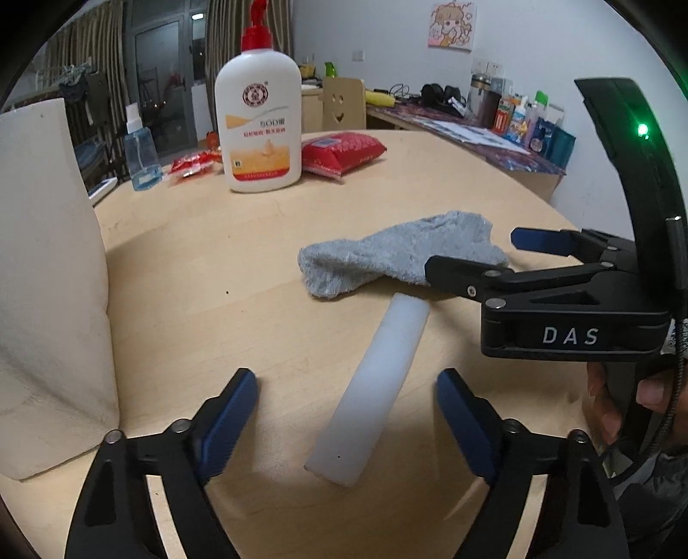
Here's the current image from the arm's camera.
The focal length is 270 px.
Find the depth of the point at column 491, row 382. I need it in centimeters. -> about 12.8 centimeters
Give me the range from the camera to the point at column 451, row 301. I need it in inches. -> about 6.5 inches
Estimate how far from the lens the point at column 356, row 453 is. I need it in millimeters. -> about 99 millimeters
